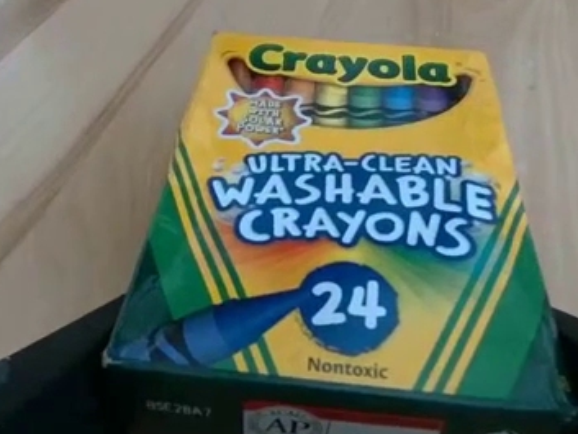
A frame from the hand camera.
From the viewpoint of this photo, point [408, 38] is 7.1 inches away.
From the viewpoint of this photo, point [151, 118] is 5.6 inches away.
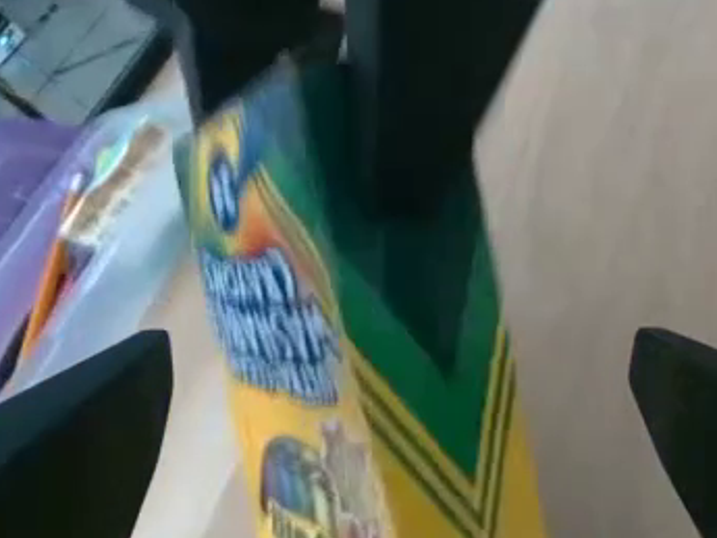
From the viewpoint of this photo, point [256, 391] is 5.4 inches away.
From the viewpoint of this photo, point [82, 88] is 162.4 inches away.
